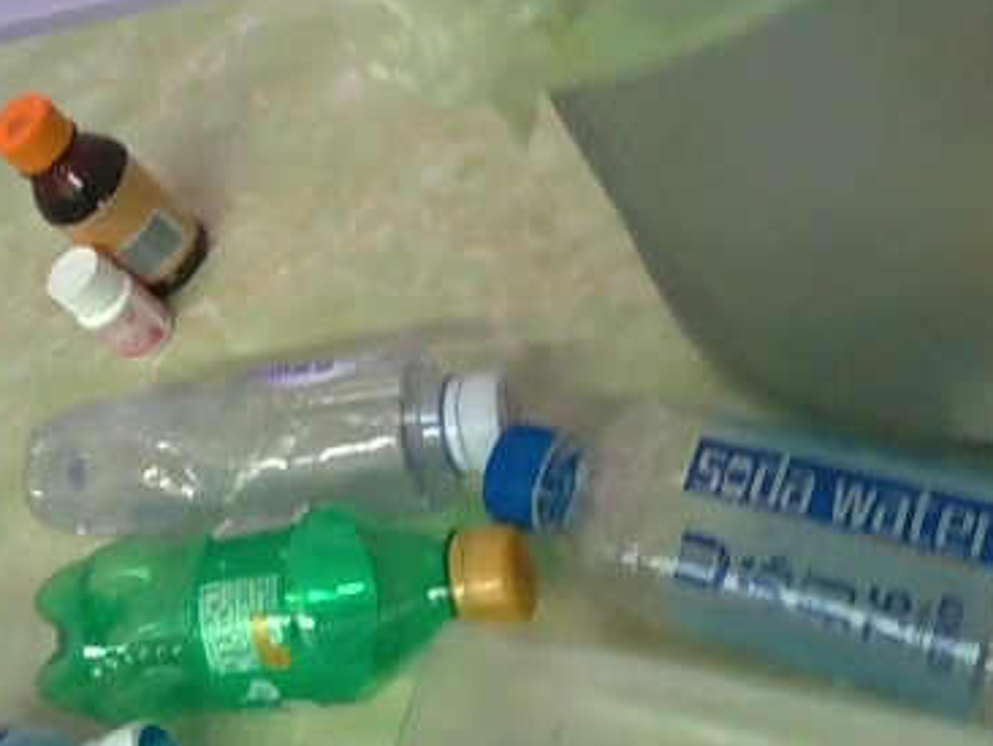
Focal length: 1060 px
If the gripper is at the image centre, which way, left or right, must it move in the image to reach the small brown orange-capped bottle at column 96, row 191?
left
If I poke the blue-labelled bottle at column 910, row 581 on its right side, will it slide toward the centre of the photo?
yes
Assuming x increases rightward, does the small brown orange-capped bottle at column 96, row 191 have a larger x-coordinate than the image's centre pixel?
no
In this frame rotated by 180 degrees, is the white-capped bottle at column 367, row 432 to the left or right of the blue-labelled bottle at column 910, row 581?
right
